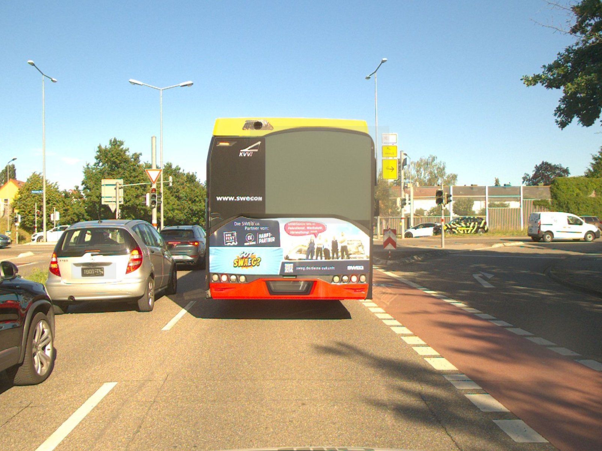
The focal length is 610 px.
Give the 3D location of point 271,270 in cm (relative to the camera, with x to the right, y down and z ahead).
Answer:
(-43, 64, 904)

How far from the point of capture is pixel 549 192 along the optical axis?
66672mm

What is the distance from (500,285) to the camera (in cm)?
1542

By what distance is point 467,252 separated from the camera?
29088 mm

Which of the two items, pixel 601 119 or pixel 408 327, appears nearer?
pixel 408 327

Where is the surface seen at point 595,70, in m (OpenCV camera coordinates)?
(6.16, -3.11, 12.79)

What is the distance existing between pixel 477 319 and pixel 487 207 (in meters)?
58.5

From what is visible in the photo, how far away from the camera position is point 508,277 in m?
17.8

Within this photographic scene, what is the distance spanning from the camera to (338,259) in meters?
9.11

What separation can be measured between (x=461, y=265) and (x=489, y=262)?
190cm

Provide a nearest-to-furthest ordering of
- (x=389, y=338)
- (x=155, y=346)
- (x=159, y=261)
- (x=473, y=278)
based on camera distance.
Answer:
(x=155, y=346), (x=389, y=338), (x=159, y=261), (x=473, y=278)

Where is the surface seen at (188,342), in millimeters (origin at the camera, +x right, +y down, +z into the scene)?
(-1439, 1434, 7758)

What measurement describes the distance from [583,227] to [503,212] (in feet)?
91.8

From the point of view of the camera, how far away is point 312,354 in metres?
7.18

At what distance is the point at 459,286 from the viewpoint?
49.5 feet

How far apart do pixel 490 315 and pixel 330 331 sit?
321 centimetres

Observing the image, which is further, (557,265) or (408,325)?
(557,265)

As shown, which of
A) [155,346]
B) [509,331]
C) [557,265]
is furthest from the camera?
[557,265]

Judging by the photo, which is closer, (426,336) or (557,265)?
(426,336)

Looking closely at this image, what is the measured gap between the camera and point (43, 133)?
43907mm

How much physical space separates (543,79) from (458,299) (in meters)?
5.68

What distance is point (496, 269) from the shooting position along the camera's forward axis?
20.1 meters

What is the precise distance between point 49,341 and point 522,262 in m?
20.1
